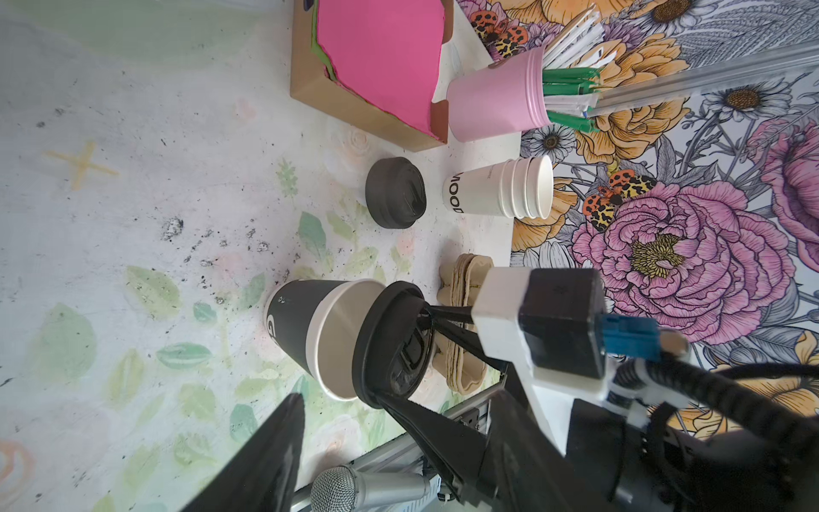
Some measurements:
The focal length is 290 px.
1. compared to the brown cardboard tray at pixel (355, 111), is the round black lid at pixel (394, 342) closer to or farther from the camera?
closer
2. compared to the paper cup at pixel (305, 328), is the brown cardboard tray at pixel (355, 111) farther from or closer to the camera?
farther
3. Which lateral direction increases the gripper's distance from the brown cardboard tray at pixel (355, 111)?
right
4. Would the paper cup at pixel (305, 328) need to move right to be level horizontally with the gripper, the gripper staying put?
yes
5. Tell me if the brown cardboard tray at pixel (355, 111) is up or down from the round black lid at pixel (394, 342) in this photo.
up
